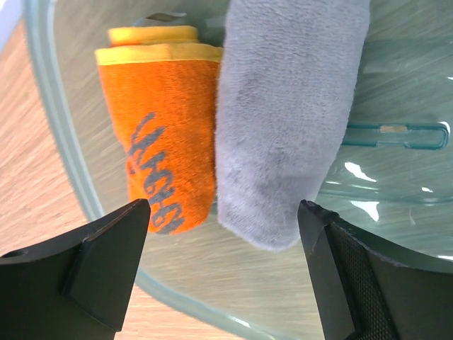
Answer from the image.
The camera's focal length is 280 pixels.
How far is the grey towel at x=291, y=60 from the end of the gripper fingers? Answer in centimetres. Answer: 7.8 cm
